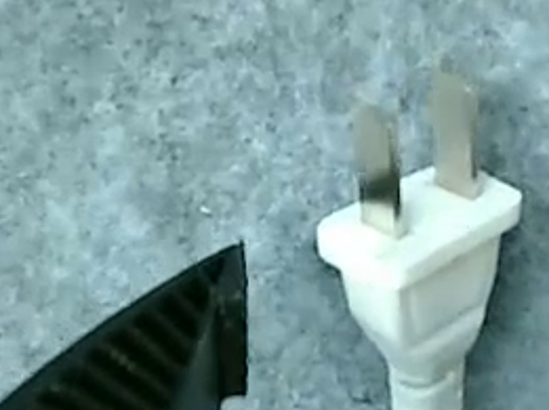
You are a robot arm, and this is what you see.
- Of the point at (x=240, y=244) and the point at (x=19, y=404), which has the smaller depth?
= point at (x=19, y=404)
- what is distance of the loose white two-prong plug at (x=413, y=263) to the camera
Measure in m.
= 0.113
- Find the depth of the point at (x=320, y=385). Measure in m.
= 0.143
